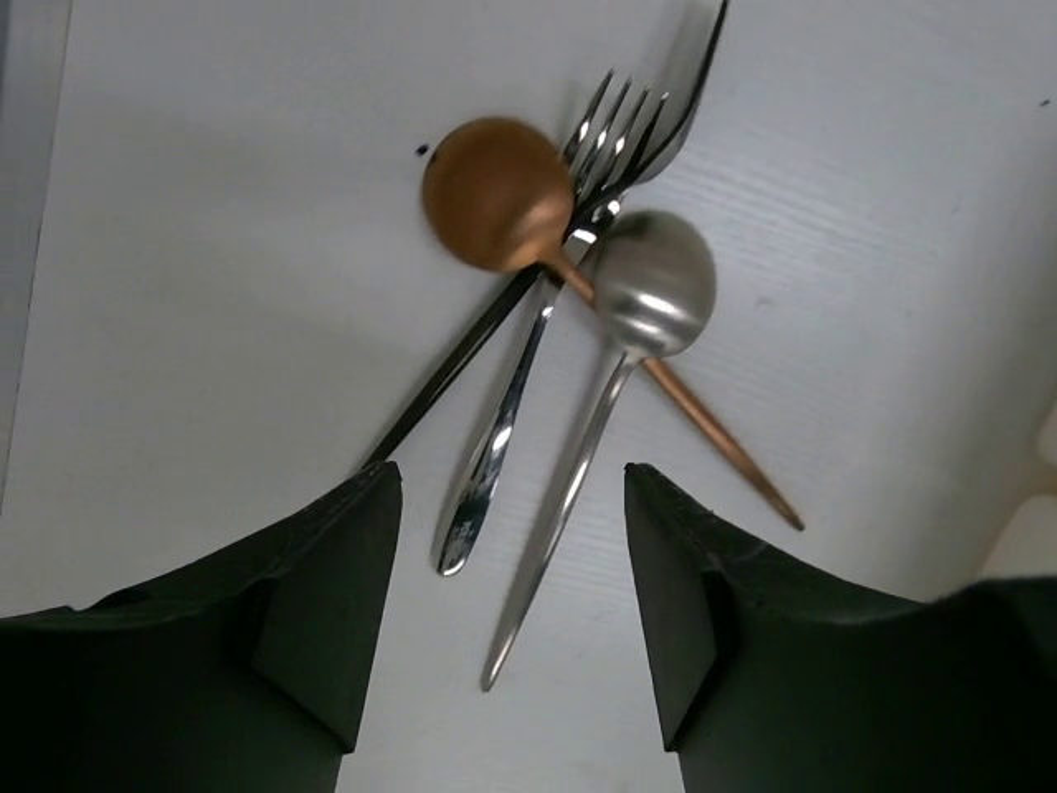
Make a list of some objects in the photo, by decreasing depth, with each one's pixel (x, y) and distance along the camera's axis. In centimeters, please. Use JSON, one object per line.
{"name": "silver spoon", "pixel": [656, 284], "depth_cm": 22.7}
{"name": "silver fork", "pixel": [603, 164], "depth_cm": 22.0}
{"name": "copper spoon", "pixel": [496, 194], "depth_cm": 21.1}
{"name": "black fork", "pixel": [651, 161], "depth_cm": 21.0}

